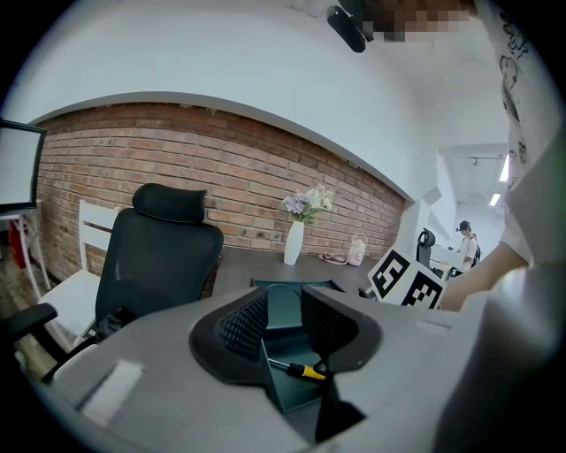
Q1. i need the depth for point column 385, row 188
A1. 100.0 cm

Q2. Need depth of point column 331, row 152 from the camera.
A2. 75.6 cm

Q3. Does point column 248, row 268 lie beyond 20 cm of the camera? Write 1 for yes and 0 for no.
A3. 1

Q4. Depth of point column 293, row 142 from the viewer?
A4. 66.7 cm

